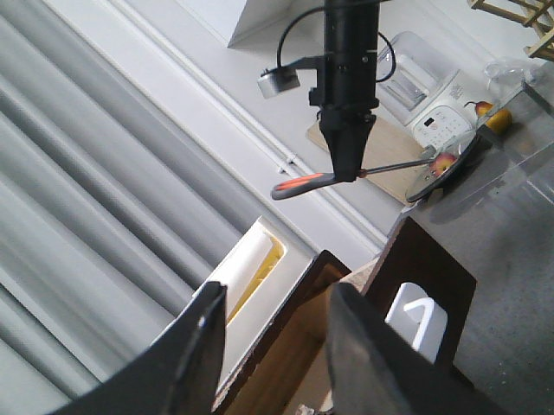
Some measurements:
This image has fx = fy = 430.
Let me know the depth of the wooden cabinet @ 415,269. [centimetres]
32.6 centimetres.

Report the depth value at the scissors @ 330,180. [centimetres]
47.9 centimetres.

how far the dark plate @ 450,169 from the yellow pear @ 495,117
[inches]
7.0 inches.

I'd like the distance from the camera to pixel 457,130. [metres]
1.273 metres.

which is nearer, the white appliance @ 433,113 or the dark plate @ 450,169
The dark plate.

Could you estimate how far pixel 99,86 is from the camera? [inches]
45.7 inches.

